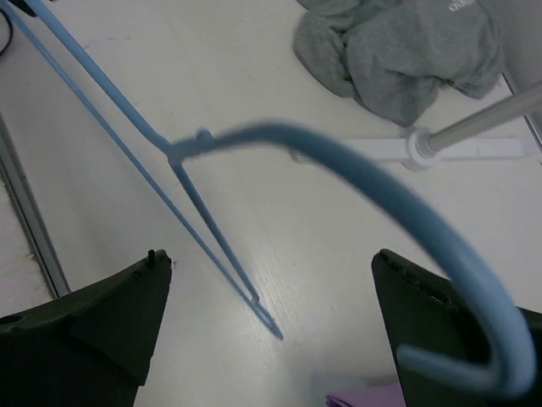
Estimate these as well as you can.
### Taking 40 inches as the threshold, is the spot at (x=186, y=55) beyond it from the camera? Reply YES or NO.
NO

### How far apart, point to point, are the spot at (x=471, y=213) and the spot at (x=306, y=233)?
The spot at (x=306, y=233) lies at a distance from the spot at (x=471, y=213) of about 9.9 inches.

### How far does the camera sit from the spot at (x=471, y=213)?
The depth at the spot at (x=471, y=213) is 19.0 inches.

